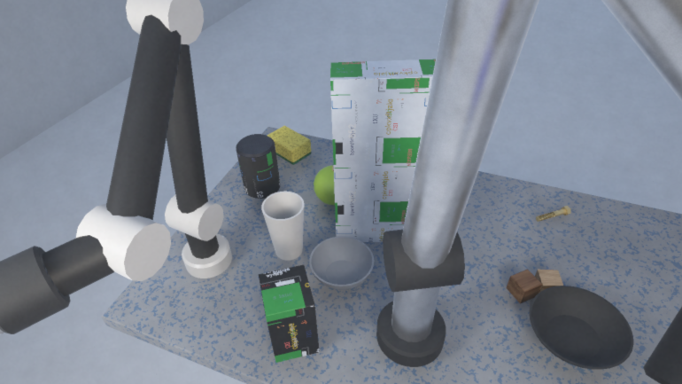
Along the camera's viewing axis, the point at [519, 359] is 67.2 centimeters out.
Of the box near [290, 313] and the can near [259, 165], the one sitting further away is the can.
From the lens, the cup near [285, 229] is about 75.1 centimeters away.
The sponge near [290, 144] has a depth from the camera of 100.2 centimeters.
